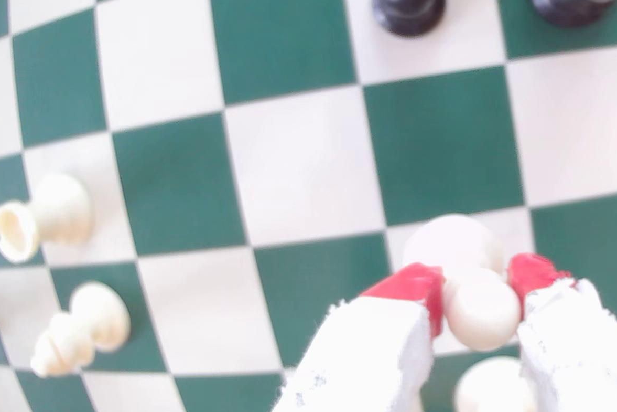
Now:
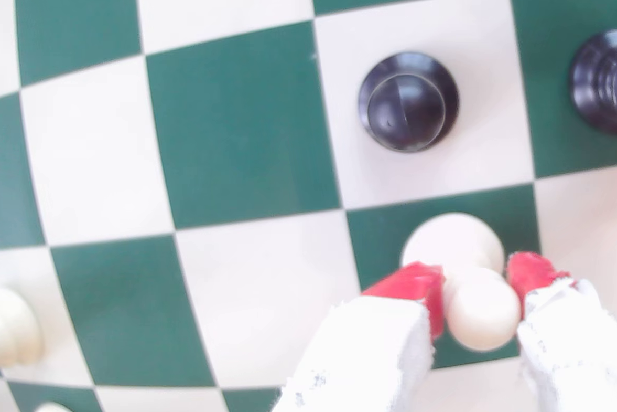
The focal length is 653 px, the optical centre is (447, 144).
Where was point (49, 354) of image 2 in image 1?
[97, 233]
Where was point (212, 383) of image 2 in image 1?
[245, 239]
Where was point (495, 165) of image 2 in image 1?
[476, 49]
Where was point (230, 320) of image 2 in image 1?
[264, 182]
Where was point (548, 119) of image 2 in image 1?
[514, 16]
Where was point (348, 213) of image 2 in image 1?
[365, 89]
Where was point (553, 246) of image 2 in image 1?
[521, 115]
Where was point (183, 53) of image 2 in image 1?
out of view
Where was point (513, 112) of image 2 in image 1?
[487, 10]
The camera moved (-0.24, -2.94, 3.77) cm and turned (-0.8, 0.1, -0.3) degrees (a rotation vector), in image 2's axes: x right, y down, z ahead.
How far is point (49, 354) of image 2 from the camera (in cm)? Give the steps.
Same point in image 1: (97, 233)
Lens distortion: too large to triangulate
Depth by eye ~ 12.4 cm
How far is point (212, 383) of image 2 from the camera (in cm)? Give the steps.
Same point in image 1: (245, 239)
Lens distortion: too large to triangulate
Depth by eye ~ 12.6 cm
